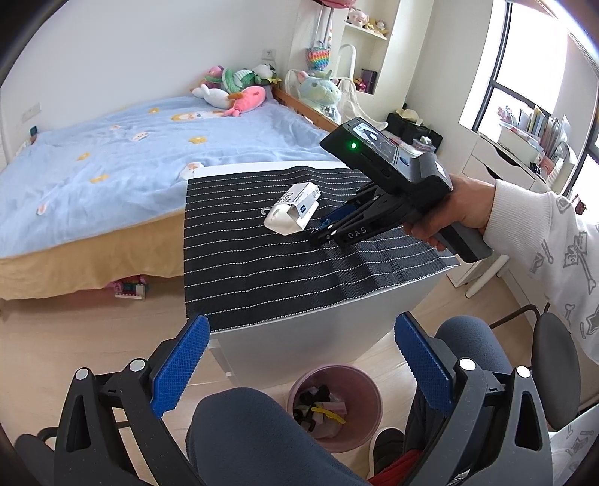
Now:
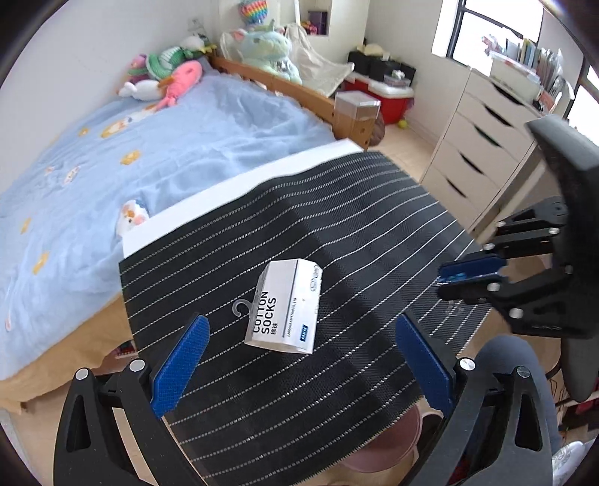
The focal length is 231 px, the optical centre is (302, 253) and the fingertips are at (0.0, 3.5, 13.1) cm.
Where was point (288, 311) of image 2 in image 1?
[297, 195]
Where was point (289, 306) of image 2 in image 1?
[299, 194]
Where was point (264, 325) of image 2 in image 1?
[283, 200]
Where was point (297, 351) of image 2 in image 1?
[294, 228]
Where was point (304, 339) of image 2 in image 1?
[302, 211]
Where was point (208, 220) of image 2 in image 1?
[257, 174]
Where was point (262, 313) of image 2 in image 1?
[283, 197]
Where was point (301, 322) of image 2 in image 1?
[303, 202]
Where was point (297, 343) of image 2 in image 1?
[297, 209]
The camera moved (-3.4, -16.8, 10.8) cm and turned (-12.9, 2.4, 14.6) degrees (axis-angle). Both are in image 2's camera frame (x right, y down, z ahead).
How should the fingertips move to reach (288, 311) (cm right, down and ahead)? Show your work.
Same point in image 1: (297, 195)
Lens distortion: small
Corrected for the turn = (297, 195) rotated by (12.9, -2.4, -14.6) degrees = (264, 140)
Disparity in y = 140 - 311 = -171 px
Pixels from centre = 140 - 253 = -113 px
Depth = (focal length × move down - pixels from centre × move ahead) / disparity = (231 × (-16.8) - (-113) × 10.8) / (-171) = (-3880.8 - (-1220.4)) / (-171) = -2660.4 / (-171) = 15.6 cm
Right of the camera = (x - centre x) × depth / focal length = (288 - 302) × 15.6 / 231 = -0.9 cm
Down from the camera = (y - centre y) × depth / focal length = (311 - 253) × 15.6 / 231 = 3.9 cm
Offset = (right, down, depth) - fingertips = (-0.9, 3.9, 15.6) - (0.0, 3.5, 13.1) = (-0.9, 0.4, 2.5) cm
Between the fingers? no
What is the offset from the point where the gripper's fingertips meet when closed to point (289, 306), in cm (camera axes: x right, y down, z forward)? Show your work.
Same point in image 1: (299, 194)
Lens distortion: small
Corrected for the turn = (299, 194) rotated by (12.9, -2.4, -14.6) degrees = (266, 139)
Disparity in y = 139 - 306 = -167 px
Pixels from centre = 139 - 253 = -114 px
Depth = (focal length × move down - pixels from centre × move ahead) / disparity = (231 × (-16.8) - (-114) × 10.8) / (-167) = (-3880.8 - (-1231.2)) / (-167) = -2649.6 / (-167) = 15.9 cm
Right of the camera = (x - centre x) × depth / focal length = (289 - 302) × 15.9 / 231 = -0.9 cm
Down from the camera = (y - centre y) × depth / focal length = (306 - 253) × 15.9 / 231 = 3.6 cm
Offset = (right, down, depth) - fingertips = (-0.9, 3.6, 15.9) - (0.0, 3.5, 13.1) = (-0.9, 0.1, 2.8) cm
Between the fingers? no
